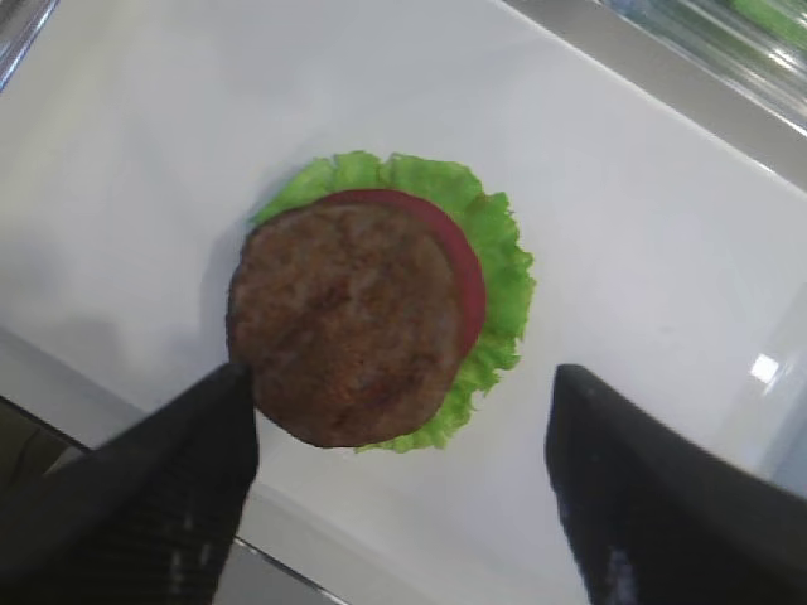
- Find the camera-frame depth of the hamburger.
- 224 millimeters
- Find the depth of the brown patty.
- 225 millimeters
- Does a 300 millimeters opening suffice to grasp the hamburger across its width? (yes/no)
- yes
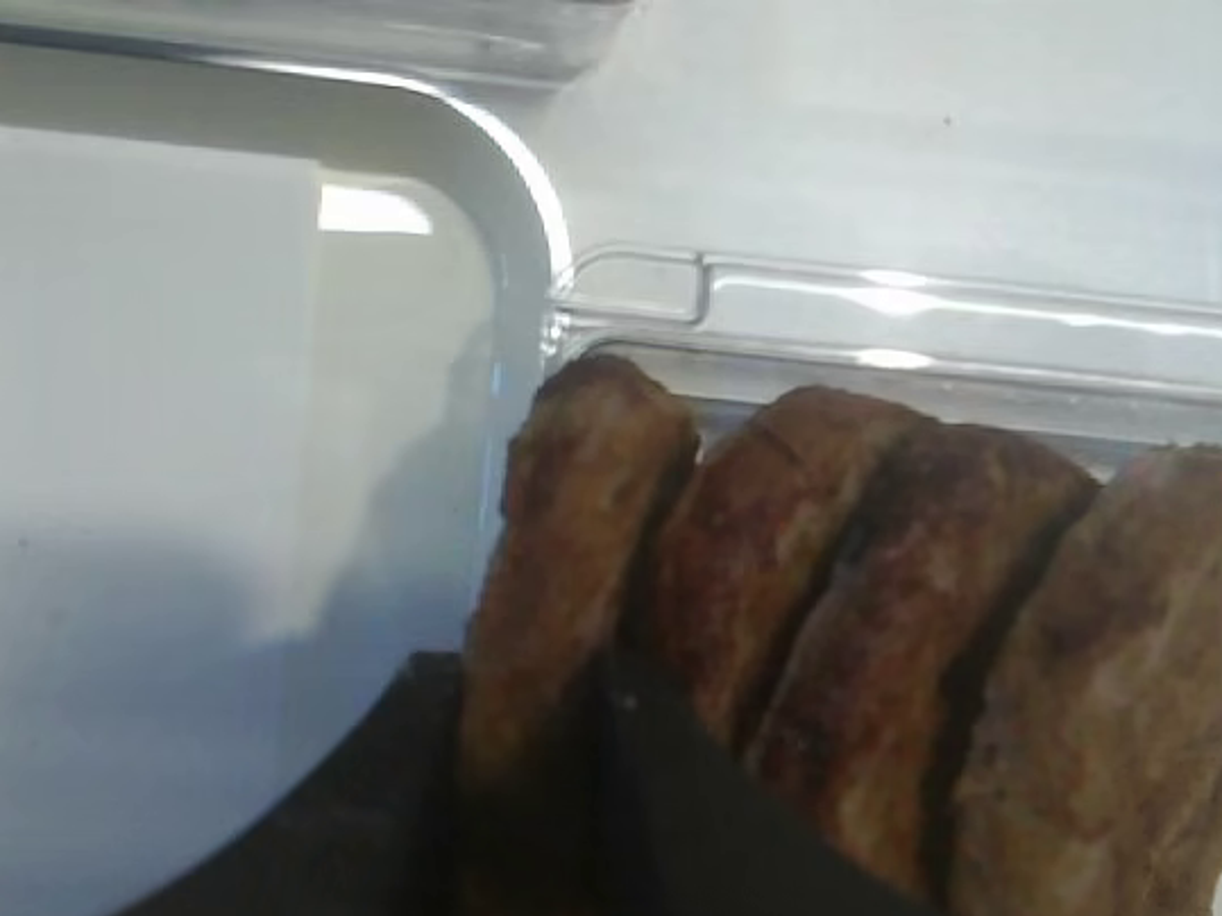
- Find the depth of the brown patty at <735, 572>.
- 129 millimeters
